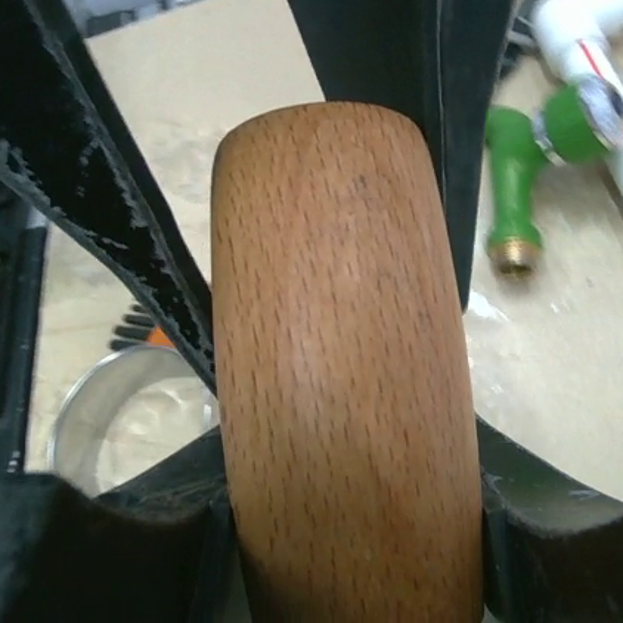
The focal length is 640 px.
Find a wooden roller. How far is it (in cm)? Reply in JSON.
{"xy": [349, 434], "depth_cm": 6.6}
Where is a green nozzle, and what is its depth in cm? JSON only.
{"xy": [579, 129], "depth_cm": 29.5}
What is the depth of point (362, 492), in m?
0.065
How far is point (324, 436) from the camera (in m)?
0.066
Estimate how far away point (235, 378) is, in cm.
7.1
